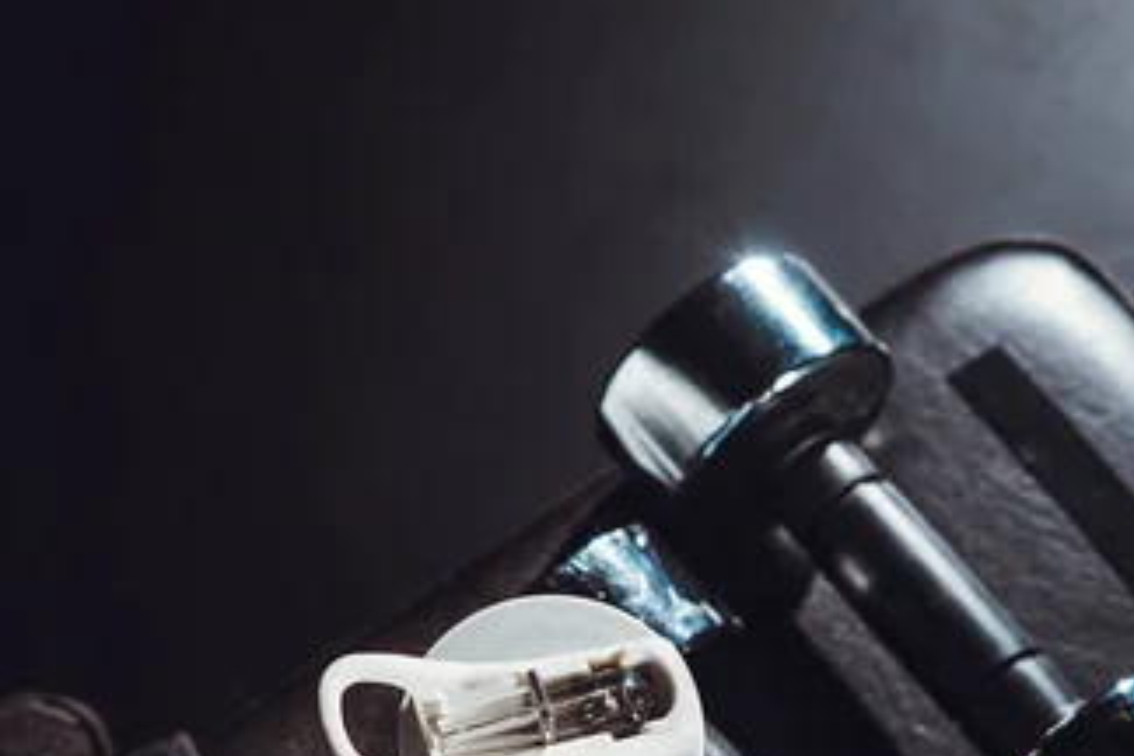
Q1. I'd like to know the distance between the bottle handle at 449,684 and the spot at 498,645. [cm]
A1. Around 3cm

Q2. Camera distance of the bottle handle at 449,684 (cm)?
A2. Around 87cm

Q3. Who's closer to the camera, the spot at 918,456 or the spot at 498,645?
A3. The spot at 498,645

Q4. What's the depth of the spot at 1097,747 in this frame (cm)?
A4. Around 97cm

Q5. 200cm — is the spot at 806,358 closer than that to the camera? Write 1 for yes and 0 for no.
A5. 1

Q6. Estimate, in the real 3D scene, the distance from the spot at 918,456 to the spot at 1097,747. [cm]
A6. Around 17cm

